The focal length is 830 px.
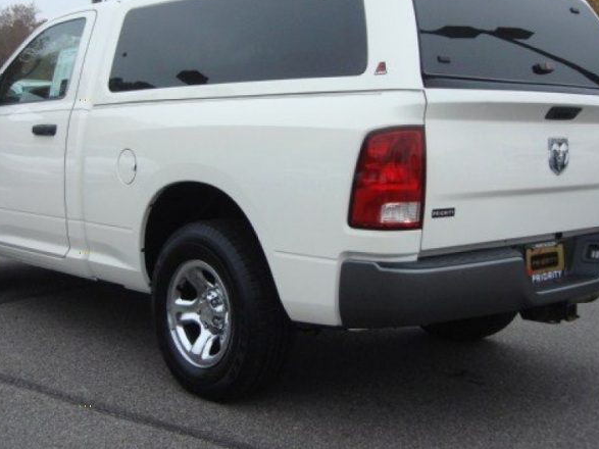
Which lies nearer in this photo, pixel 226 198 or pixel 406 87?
pixel 406 87

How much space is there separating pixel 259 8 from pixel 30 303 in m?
3.07

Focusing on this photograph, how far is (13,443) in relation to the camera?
3443 millimetres

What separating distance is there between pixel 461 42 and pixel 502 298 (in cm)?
109

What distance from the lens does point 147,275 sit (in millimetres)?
4366

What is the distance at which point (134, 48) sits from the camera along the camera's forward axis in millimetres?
4478

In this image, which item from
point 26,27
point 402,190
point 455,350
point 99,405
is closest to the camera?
point 402,190

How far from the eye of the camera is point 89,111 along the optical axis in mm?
4572

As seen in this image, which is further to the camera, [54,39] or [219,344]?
[54,39]

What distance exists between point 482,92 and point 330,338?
2208mm

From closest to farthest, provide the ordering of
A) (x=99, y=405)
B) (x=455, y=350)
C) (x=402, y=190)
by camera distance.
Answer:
(x=402, y=190), (x=99, y=405), (x=455, y=350)

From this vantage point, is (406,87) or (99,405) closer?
(406,87)

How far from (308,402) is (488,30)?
1918 millimetres

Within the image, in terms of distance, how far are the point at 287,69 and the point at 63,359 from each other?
6.96 ft

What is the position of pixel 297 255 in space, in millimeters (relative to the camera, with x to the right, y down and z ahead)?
(-9, 128, 3421)

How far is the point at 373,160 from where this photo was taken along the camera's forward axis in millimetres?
3190

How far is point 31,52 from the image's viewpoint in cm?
531

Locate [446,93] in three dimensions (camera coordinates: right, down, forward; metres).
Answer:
(0.58, -0.52, 3.28)

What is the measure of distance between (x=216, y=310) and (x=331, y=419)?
2.40 feet

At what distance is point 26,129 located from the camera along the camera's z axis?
4.99 m

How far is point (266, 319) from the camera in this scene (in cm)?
365

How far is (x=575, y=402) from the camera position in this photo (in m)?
4.09

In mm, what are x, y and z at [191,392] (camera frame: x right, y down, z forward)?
(-522, 809, 4019)
